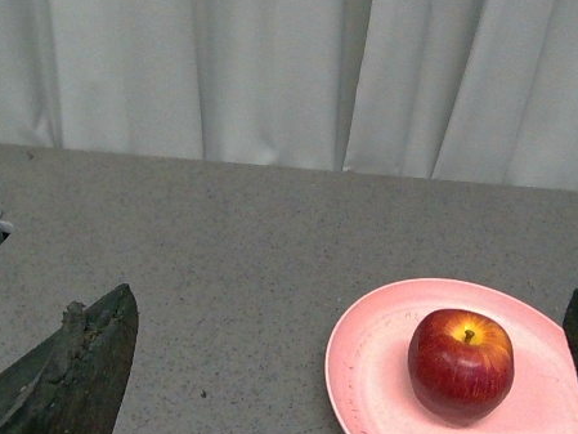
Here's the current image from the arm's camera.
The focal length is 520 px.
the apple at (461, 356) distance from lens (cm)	36.1
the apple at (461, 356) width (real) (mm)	74
